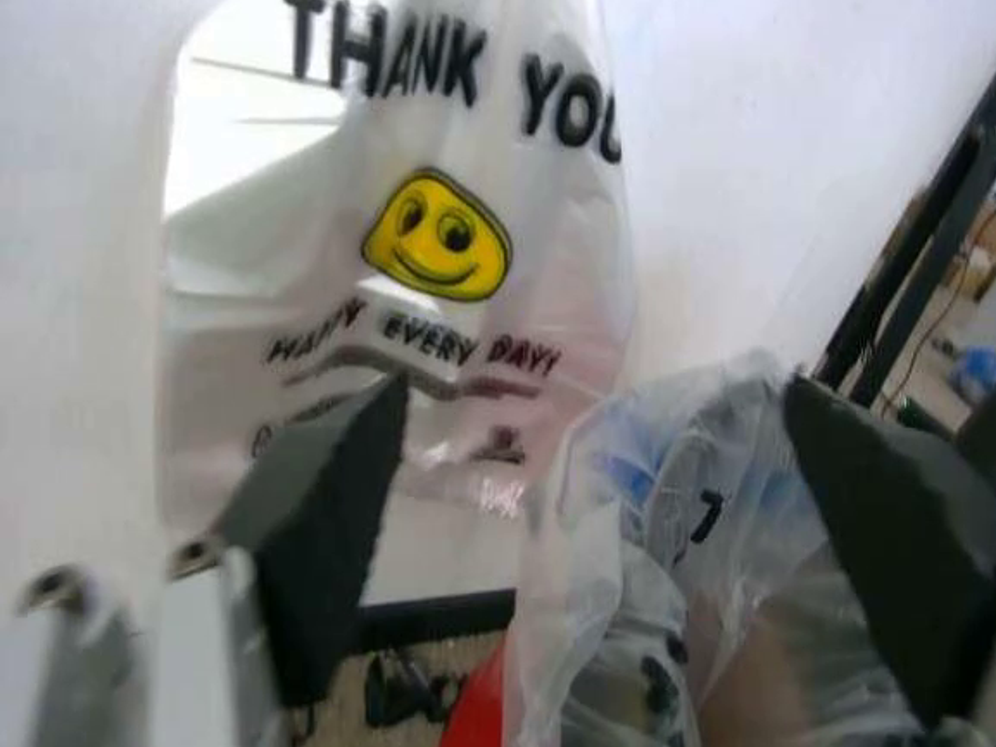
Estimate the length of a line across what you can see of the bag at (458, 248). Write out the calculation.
Actual span ≈ 27.3 cm
Opposite edges: (165, 266), (627, 239)
Span in the image = √((627 - 165)² + (266 - 239)²) = 463 px
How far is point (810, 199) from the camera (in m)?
0.52
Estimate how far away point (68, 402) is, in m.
0.34
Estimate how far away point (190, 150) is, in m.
0.26
